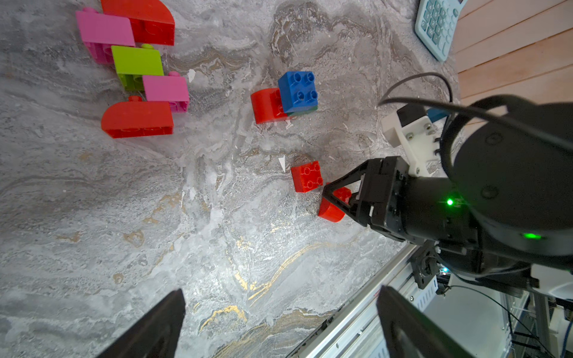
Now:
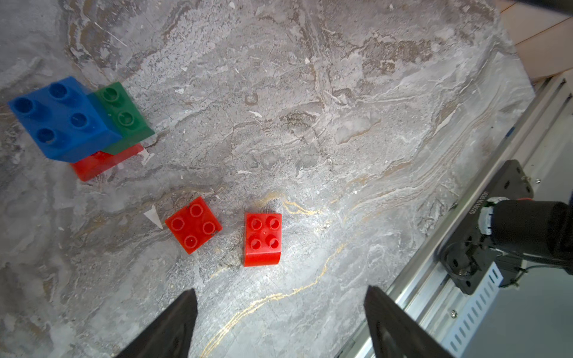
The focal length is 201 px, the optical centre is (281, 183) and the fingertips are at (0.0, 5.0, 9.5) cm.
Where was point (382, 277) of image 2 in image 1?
[381, 258]
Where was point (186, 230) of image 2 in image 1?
[309, 177]
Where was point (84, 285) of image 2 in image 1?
[237, 189]
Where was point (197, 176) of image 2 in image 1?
[309, 148]
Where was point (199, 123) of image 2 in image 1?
[318, 118]
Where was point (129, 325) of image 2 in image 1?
[252, 226]
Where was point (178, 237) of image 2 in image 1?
[303, 179]
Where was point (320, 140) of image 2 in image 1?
[371, 157]
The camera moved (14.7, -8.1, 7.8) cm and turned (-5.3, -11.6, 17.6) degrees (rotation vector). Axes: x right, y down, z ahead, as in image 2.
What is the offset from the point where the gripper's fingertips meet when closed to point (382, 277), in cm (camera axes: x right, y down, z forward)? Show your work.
Same point in image 1: (381, 258)
Lens distortion: small
Without the rotation = (381, 258) rotated by (5.3, 11.6, -17.6) degrees = (453, 203)
Disparity in y = 203 - 277 = -74 px
Pixels from centre = 203 - 183 = 20 px
Depth = (focal length * move down - pixels from centre * move ahead) / disparity = (201 * (-8.1) - 20 * 7.8) / (-74) = (-1628.1 - 156) / (-74) = -1784.1 / (-74) = 24.1 cm
Right of the camera ≈ 12.1 cm
Down from the camera ≈ 10.7 cm
Offset = (right, down, depth) - fingertips = (12.1, 10.7, 24.1) - (0.0, 5.0, 9.5) = (12.1, 5.7, 14.6) cm
Between the fingers? no
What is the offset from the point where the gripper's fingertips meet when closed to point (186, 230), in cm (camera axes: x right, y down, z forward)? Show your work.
Same point in image 1: (309, 177)
Lens distortion: small
Without the rotation = (309, 177) rotated by (5.3, 11.6, -17.6) degrees = (346, 143)
Disparity in x = 346 - 186 = 160 px
Pixels from centre = 346 - 281 = 65 px
Depth = (focal length * move right - pixels from centre * move ahead) / disparity = (201 * 14.7 - 65 * 7.8) / 160 = (2954.7 - 507) / 160 = 2447.7 / 160 = 15.3 cm
Right of the camera ≈ -7.1 cm
Down from the camera ≈ 3.3 cm
Offset = (right, down, depth) - fingertips = (-7.1, 3.3, 15.3) - (0.0, 5.0, 9.5) = (-7.1, -1.7, 5.8) cm
Between the fingers? no
